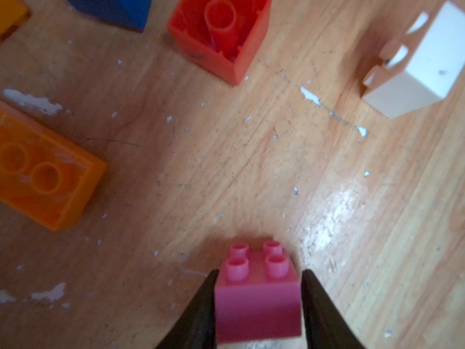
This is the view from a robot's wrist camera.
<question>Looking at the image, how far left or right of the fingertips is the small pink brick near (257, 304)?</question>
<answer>1 millimetre to the left</answer>
